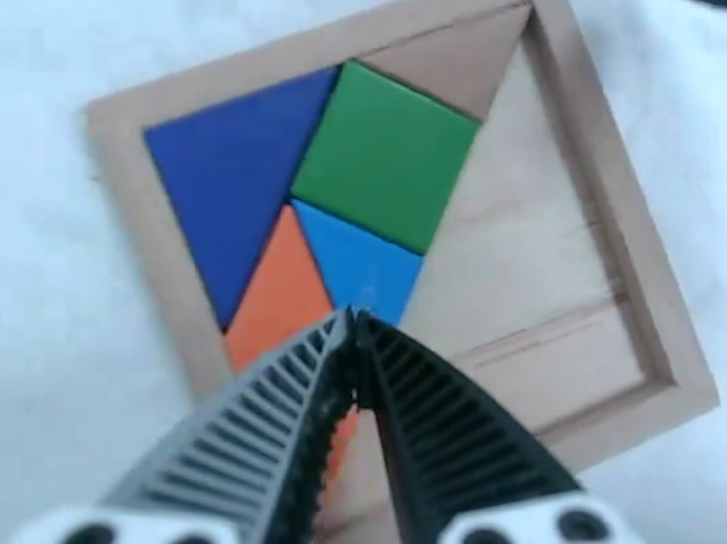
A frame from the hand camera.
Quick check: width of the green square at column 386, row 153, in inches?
1.4 inches

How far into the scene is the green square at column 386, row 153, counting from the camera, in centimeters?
14.9 centimeters

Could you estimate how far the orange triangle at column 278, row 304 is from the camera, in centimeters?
14.3 centimeters

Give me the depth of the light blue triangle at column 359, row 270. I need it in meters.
0.146 meters

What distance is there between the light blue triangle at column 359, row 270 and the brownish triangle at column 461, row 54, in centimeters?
6.0 centimeters

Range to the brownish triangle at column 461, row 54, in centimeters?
15.4 centimeters

